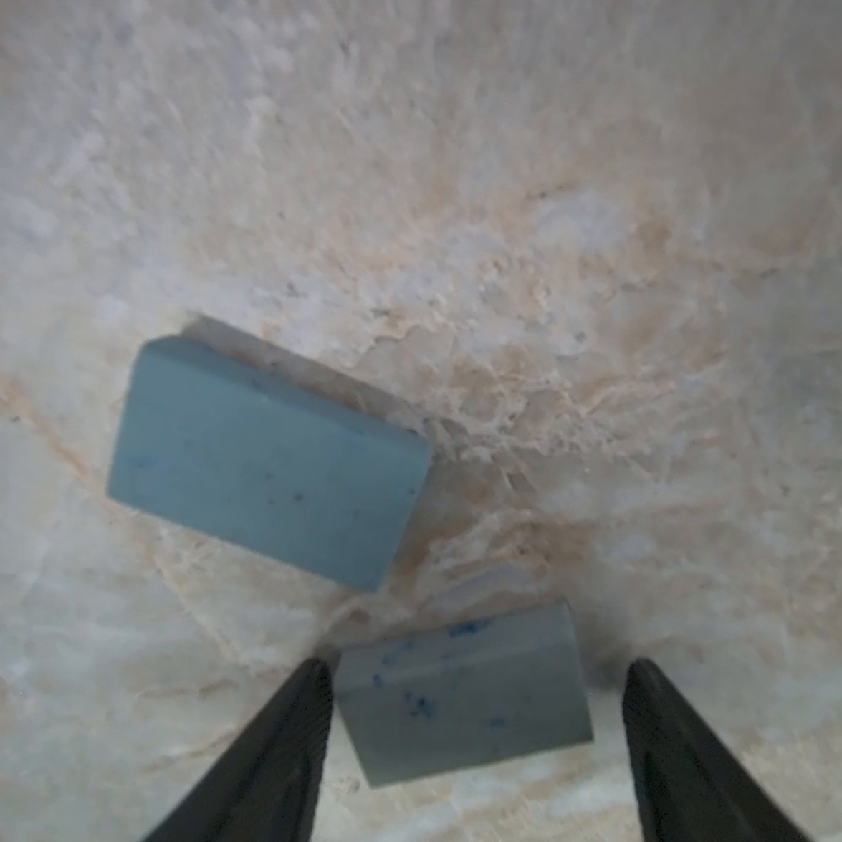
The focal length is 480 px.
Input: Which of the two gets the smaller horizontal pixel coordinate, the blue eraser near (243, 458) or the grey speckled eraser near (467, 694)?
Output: the blue eraser
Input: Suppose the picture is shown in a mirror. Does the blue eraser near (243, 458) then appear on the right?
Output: yes
